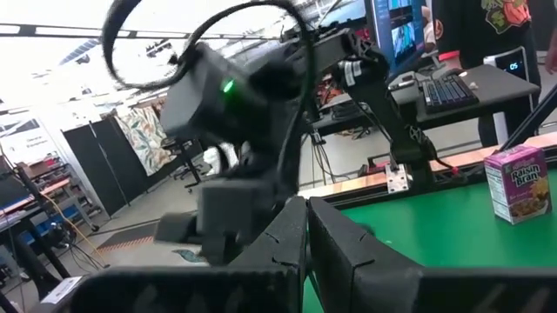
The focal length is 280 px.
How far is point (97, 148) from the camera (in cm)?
482.8
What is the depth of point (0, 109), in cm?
393.7
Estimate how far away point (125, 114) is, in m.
5.142
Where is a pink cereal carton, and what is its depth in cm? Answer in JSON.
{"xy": [515, 166], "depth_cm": 46.1}
